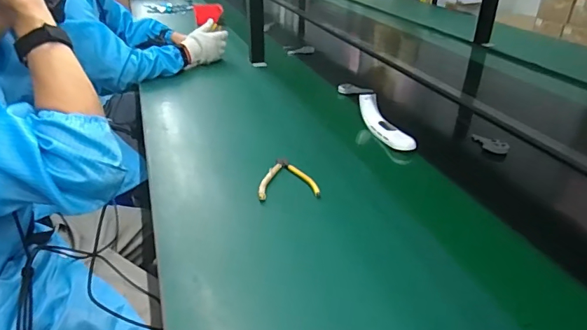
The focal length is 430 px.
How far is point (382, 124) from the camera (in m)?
0.928
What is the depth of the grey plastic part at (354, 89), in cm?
118.8
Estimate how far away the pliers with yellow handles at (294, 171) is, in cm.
77.2
